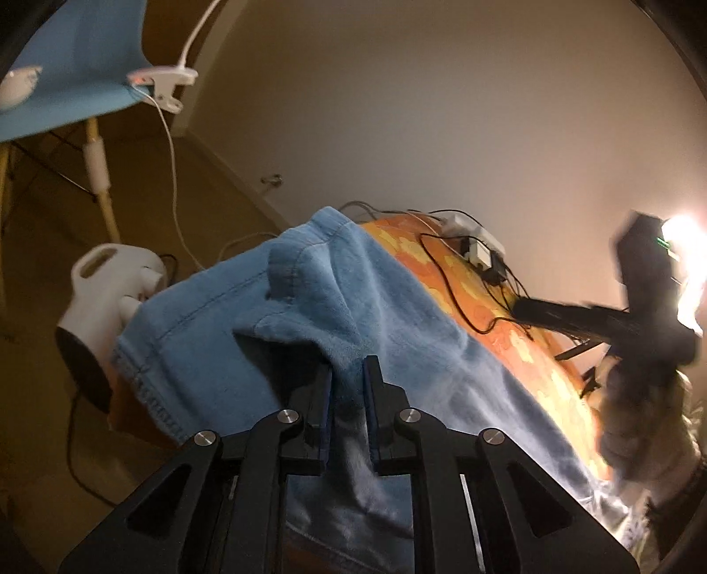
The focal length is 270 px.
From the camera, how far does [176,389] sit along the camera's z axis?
11.3cm

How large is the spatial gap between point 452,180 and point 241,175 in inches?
28.39

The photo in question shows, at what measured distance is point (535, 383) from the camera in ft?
0.965

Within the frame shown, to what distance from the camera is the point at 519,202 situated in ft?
1.623

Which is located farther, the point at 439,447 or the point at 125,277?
the point at 125,277

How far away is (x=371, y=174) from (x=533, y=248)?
44.0 cm

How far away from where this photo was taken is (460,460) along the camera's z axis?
0.064m

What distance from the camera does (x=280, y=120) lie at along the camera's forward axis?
2.344ft

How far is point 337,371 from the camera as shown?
11.3cm

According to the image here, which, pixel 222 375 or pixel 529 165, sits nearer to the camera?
pixel 222 375

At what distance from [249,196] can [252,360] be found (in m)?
0.879

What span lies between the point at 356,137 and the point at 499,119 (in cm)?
36.7

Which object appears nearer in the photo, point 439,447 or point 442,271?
point 439,447

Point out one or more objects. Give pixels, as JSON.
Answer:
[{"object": "pants", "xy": [309, 309]}]

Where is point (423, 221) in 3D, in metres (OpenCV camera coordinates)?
(0.154, -0.146, 0.534)

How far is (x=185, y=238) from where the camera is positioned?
0.625 metres

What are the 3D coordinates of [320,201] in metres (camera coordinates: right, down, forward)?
(-0.085, -0.263, 0.749)

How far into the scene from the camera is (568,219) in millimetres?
443
